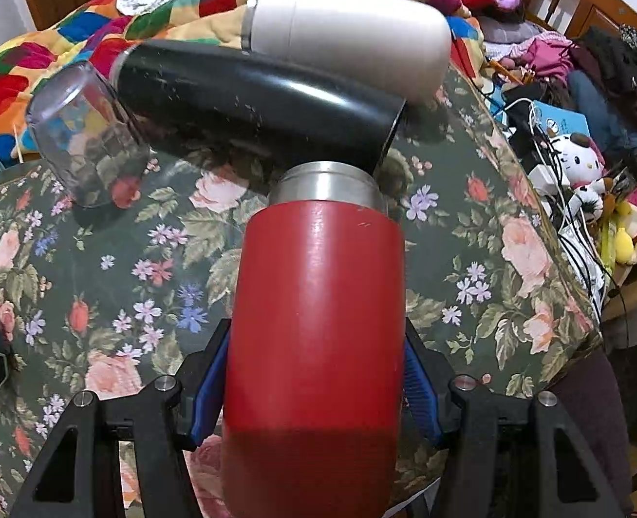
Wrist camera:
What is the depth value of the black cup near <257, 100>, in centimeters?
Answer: ~13 cm
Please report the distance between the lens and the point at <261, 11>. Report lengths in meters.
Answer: ~0.14 m
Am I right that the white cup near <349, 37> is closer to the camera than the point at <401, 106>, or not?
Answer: no
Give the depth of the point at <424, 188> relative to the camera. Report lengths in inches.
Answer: ~7 in
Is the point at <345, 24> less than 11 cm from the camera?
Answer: no
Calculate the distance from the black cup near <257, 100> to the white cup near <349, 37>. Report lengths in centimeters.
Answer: ~8 cm
